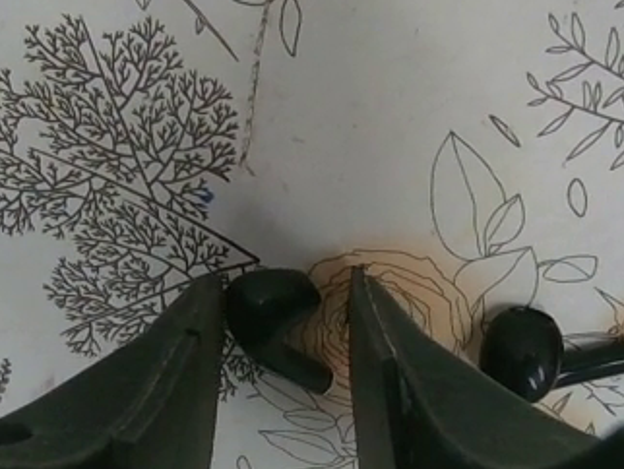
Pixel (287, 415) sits 16.8 centimeters from the camera.
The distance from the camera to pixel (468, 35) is 13.1 centimeters.
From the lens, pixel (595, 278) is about 14.7 centimeters away.
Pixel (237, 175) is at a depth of 14.6 centimeters.
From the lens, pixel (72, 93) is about 14.2 centimeters away.
